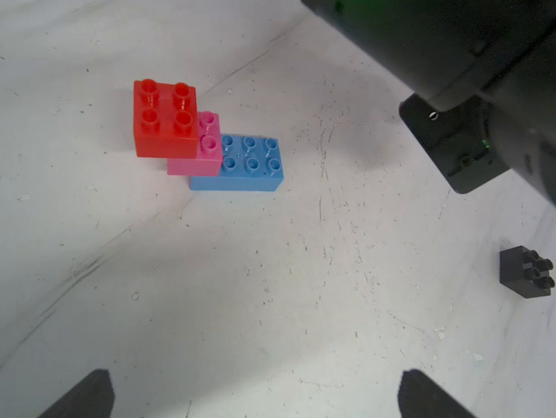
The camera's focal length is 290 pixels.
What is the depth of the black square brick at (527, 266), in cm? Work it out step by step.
True span ≈ 4.1 cm
Opposite edges: (527, 248), (527, 297)
Apparent span = 297 - 248 = 49 px
Depth = focal length × true span / apparent span = 290 × 4.1 / 49 = 24.3 cm
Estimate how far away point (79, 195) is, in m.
0.180
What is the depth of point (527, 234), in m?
0.300
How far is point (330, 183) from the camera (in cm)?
24.3
